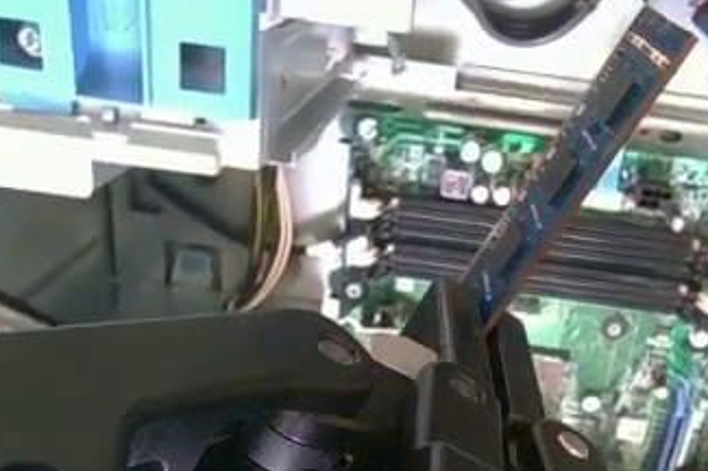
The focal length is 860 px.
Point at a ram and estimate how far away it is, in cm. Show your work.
Location: (582, 166)
Edges: (475, 311), (670, 22)
Size in the image = √((670 − 475)² + (311 − 22)²) = 349 px
Actual size ≈ 5.6 cm
Depth = focal length × actual size / size in the image = 860 × 5.6 / 349 = 13.8 cm
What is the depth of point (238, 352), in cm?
10.0
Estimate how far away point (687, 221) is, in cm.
36.3
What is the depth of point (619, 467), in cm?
42.4
